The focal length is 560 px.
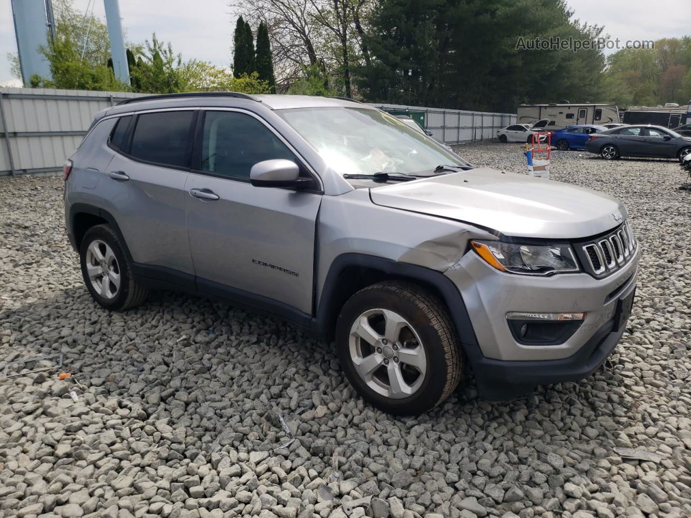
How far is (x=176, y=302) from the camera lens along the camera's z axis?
16.2 feet

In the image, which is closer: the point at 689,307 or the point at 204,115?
the point at 204,115

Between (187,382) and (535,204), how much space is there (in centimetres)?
240

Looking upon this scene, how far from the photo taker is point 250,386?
358cm

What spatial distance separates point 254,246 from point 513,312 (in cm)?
164

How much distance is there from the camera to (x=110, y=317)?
15.3 ft

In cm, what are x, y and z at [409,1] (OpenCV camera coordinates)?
(379, -1524, 3303)

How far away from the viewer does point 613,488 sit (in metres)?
2.62

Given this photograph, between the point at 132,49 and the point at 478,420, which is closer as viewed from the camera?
the point at 478,420

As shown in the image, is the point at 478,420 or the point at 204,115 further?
the point at 204,115

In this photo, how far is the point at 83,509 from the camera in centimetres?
249

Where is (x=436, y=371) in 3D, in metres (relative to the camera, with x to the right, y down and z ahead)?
(0.46, 0.57, 2.84)

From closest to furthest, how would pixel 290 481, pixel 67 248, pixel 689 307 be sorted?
pixel 290 481, pixel 689 307, pixel 67 248

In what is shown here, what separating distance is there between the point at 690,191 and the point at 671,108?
47867 mm

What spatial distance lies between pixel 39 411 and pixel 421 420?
2.22 metres

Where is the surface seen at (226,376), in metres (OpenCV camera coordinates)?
(-0.78, 0.77, 3.67)

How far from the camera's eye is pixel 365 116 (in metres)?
4.08

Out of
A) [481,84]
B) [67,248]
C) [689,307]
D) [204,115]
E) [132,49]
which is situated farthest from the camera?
[481,84]

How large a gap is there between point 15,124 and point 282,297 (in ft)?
43.8

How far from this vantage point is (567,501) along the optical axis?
2.56m

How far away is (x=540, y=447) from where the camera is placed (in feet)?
9.62

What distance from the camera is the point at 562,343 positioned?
2.71 m

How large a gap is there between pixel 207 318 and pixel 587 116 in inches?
1467
